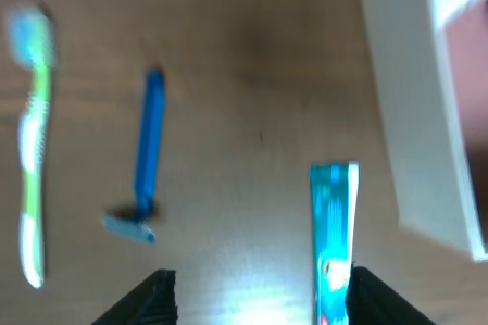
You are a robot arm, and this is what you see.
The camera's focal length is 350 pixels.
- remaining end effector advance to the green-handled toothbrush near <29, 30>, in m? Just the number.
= 0.181
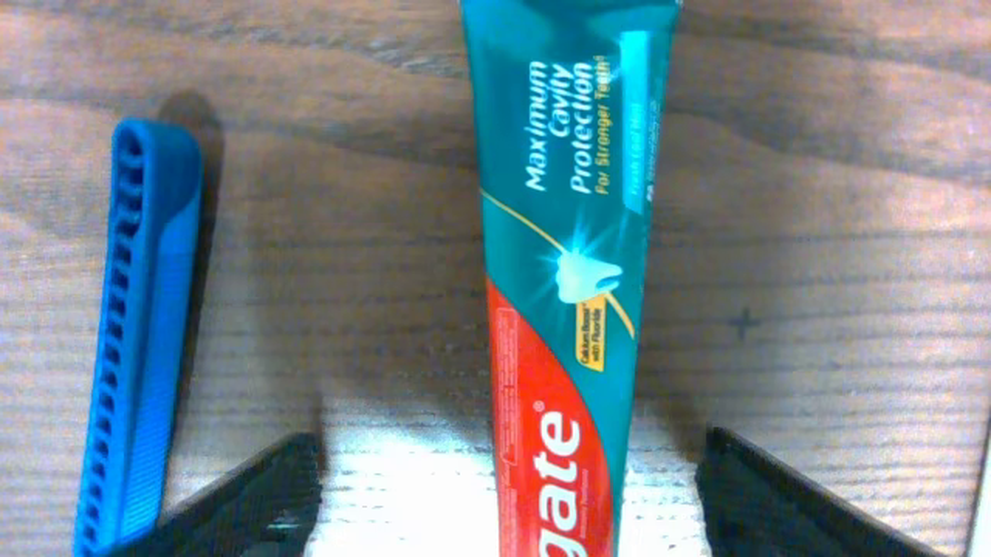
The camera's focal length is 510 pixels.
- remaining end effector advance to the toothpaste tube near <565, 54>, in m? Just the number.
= 0.009
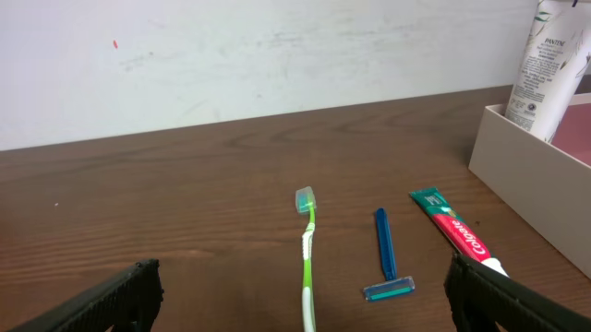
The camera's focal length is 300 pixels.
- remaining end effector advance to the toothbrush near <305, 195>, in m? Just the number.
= 0.249
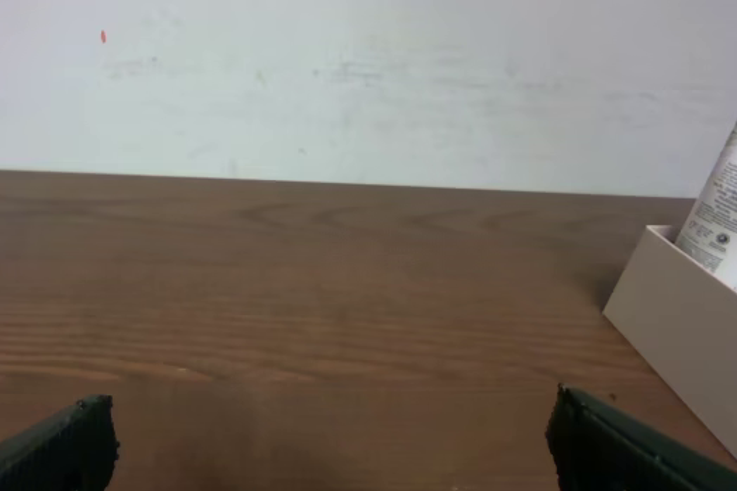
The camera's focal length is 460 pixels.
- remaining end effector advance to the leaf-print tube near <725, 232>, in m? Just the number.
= 0.216
